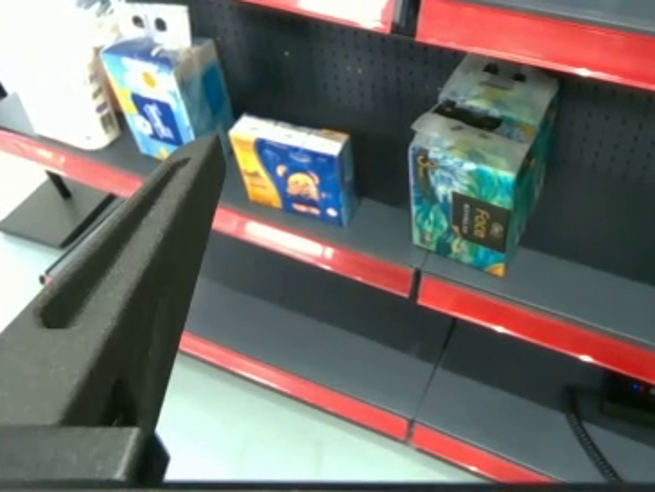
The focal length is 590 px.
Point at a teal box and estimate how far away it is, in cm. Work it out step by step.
Location: (167, 81)
Edge pixels: (125, 109), (224, 84)
Size in the image = √((224 − 125)² + (109 − 84)²) = 102 px
Actual size ≈ 14.2 cm
Depth = focal length × actual size ÷ size in the image = 590 × 14.2 ÷ 102 = 82.1 cm
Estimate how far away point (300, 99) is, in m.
0.967
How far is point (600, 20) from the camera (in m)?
0.462
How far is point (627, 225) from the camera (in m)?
0.825
